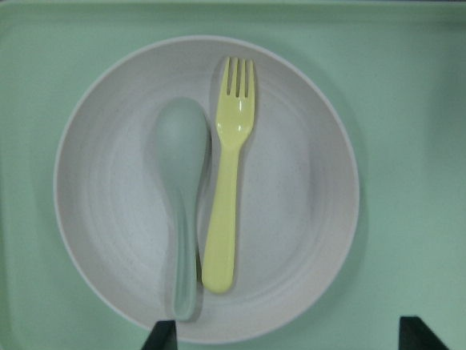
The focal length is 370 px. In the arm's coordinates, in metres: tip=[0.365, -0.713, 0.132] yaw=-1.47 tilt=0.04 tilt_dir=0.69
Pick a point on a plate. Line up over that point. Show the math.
Plate: pixel (296, 201)
Going straight down, the gripper lands at: (279, 262)
Offset right in the image ≈ 0.013 m
Offset up in the image ≈ 0.044 m
Image right, in the arm's axes = (cos(yaw), sin(yaw)) = (cos(-1.47), sin(-1.47)) = (0.101, -0.995)
Image up, in the arm's axes = (-sin(yaw), cos(yaw)) = (0.995, 0.101)
Move = offset right * image right + offset up * image up = 0.013 * (0.101, -0.995) + 0.044 * (0.995, 0.101) = (0.045, -0.008) m
Goal = tip + move = (0.365, -0.713) + (0.045, -0.008) = (0.410, -0.721) m
Distance to move = sqrt(0.045^2 + (-0.008)^2) = 0.046 m
Lined up already (within 0.02 m)? 0.046 >= 0.02, so no
